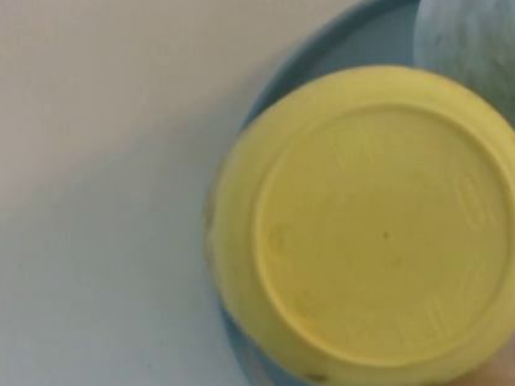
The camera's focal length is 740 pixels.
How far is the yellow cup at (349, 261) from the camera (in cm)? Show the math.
True size ≈ 5.9 cm
Endpoints: (262, 349), (497, 114)
Apparent size = sqrt((497 - 262)^2 + (349 - 114)^2) = 332 px
Distance = focal length * true size / apparent size = 740 * 5.9 / 332 = 13.2 cm
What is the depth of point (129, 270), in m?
0.283
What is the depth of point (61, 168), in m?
0.281
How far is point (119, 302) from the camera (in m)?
0.284
